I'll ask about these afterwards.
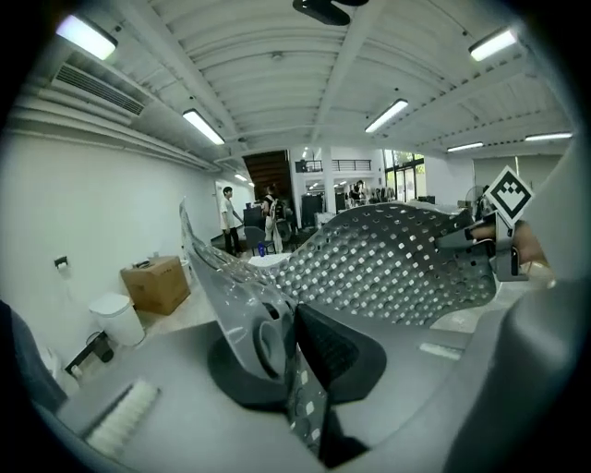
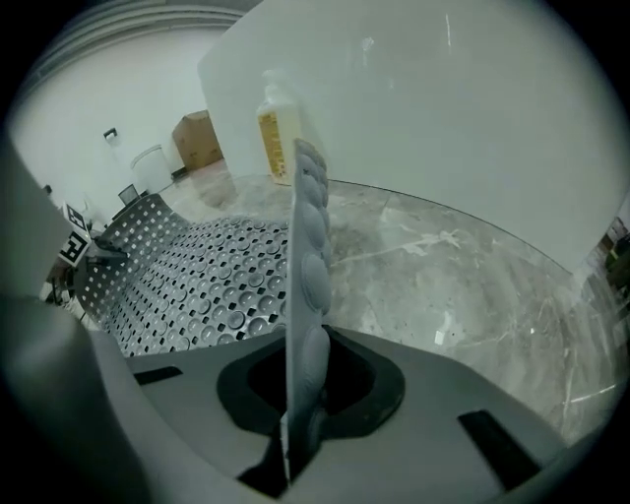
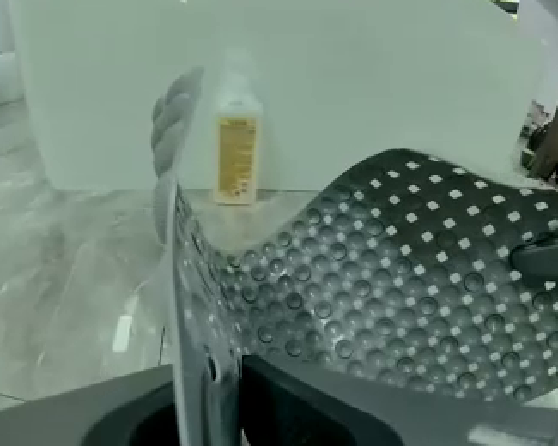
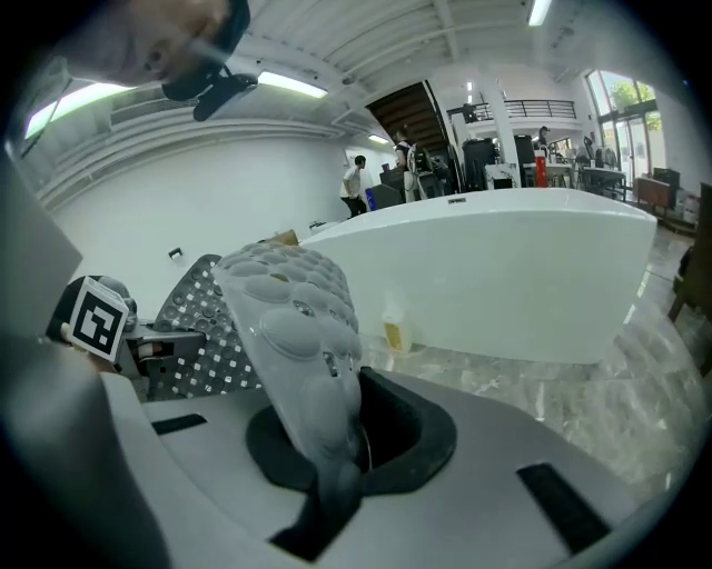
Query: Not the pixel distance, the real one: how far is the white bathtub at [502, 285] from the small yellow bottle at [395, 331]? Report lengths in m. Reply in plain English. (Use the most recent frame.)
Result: ~0.43 m
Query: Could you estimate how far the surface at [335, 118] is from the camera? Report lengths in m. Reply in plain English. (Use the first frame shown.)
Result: Roughly 2.29 m.
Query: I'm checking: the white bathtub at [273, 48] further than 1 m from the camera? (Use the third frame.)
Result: No
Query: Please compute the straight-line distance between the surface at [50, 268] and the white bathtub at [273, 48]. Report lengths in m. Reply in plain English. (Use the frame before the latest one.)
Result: It comes to 0.58 m.
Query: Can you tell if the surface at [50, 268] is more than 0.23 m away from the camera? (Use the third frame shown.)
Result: Yes
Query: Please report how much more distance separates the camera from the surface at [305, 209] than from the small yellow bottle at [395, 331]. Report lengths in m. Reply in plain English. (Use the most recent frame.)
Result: Approximately 2.41 m.
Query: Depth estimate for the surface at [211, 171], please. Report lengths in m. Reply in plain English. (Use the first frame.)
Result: The camera is 3.61 m from the surface at [211, 171].
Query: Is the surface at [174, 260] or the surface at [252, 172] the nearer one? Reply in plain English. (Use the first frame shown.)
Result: I'd say the surface at [174, 260].
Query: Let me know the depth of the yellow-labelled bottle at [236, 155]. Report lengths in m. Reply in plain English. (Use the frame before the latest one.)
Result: Around 0.50 m.
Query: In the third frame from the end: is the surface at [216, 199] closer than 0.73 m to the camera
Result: Yes
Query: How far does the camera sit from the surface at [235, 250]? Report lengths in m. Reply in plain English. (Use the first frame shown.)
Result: I'd say 3.30 m.
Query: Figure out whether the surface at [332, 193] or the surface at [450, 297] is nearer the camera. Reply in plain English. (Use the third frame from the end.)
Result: I'd say the surface at [450, 297].
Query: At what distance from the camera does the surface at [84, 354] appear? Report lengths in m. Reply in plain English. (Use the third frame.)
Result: About 0.26 m from the camera.
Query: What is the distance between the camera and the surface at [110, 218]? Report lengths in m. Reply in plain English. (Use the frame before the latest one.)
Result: 0.47 m or so.
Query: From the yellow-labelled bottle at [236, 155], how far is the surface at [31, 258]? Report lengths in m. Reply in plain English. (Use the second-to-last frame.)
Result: Around 0.45 m.
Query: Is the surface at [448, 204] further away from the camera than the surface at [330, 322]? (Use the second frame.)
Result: Yes
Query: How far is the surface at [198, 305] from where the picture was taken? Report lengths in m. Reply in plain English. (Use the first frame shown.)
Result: Around 1.50 m.
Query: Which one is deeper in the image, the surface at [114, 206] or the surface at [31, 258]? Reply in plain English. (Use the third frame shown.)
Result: the surface at [114, 206]
